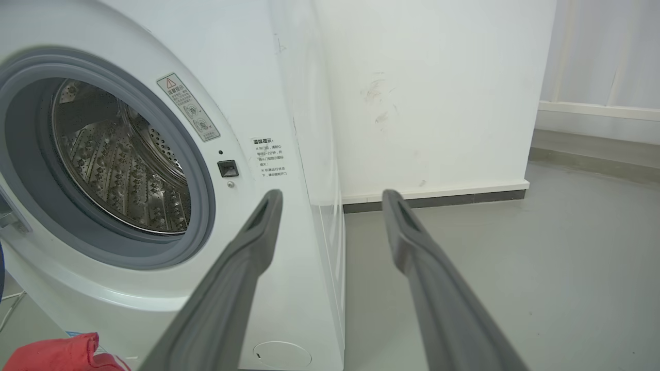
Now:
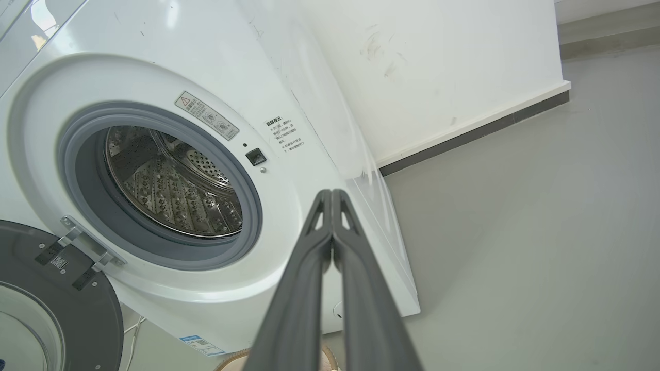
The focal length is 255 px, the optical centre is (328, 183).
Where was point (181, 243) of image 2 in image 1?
[104, 227]
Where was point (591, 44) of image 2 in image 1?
[551, 155]
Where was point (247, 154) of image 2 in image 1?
[219, 163]
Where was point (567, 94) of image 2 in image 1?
[524, 192]
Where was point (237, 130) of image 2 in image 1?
[218, 134]
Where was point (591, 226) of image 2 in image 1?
[517, 323]
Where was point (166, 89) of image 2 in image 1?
[153, 64]
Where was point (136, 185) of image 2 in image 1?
[77, 143]
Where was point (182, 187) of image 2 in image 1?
[130, 161]
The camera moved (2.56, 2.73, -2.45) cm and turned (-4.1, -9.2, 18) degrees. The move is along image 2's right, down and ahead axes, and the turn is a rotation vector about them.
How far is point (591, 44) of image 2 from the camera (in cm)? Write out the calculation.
In image 1: (551, 155)
Lens distortion: too large to triangulate
Depth ≈ 98.4 cm
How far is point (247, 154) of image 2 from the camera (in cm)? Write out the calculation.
In image 1: (219, 163)
Lens distortion: small
With the camera's turn undone = (219, 163) rotated by (4.1, 9.2, -18) degrees = (260, 173)
Shift in y = 173 - 154 = 19 px
Pixels from centre = 173 - 183 = -10 px
Depth = (focal length × move down - pixels from centre × move ahead) / shift = (255 × 2.73 - (-10) × (-2.45)) / 19 = (696.15 - 24.5) / 19 = 671.65 / 19 = 35.4 cm
